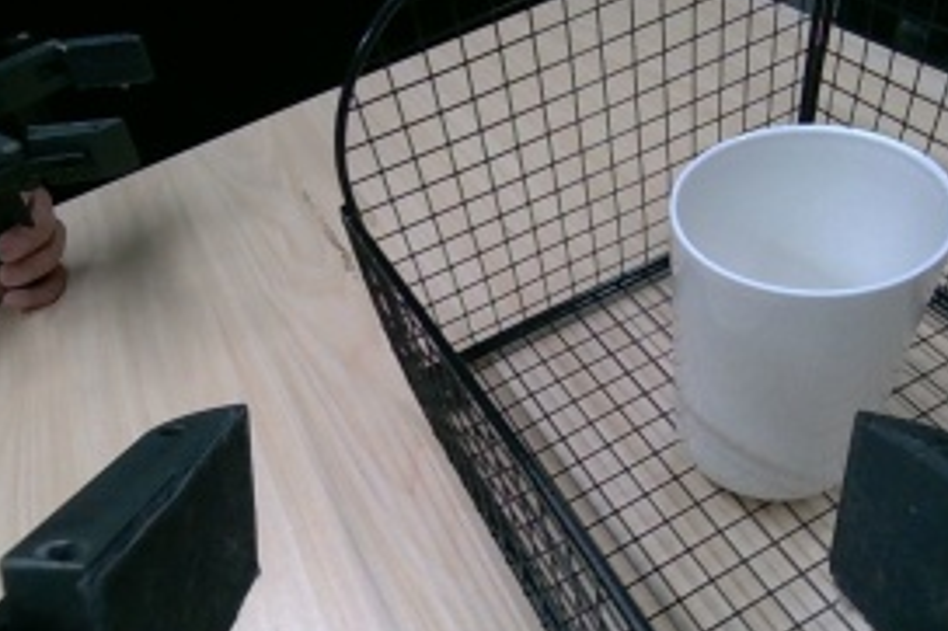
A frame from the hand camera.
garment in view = No
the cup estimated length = 11 cm
